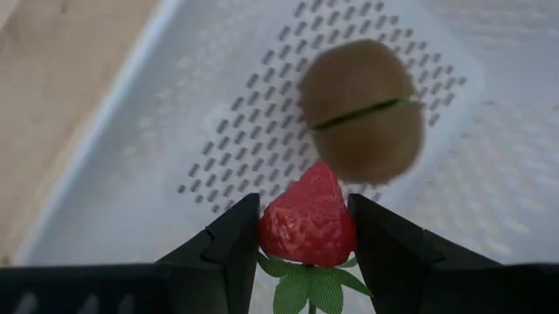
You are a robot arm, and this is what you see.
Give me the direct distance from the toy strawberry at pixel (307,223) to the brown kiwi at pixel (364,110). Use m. About 0.058 metres.
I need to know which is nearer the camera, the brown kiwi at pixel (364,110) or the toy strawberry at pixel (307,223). It looks like the toy strawberry is nearer.
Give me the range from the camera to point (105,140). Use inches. Estimated at 5.9 inches.
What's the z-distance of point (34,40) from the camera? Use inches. Looks like 5.4 inches.
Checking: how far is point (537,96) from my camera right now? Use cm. Maybe 13.4 centimetres.
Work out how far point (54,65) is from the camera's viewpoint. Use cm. Looks like 14.0 centimetres.
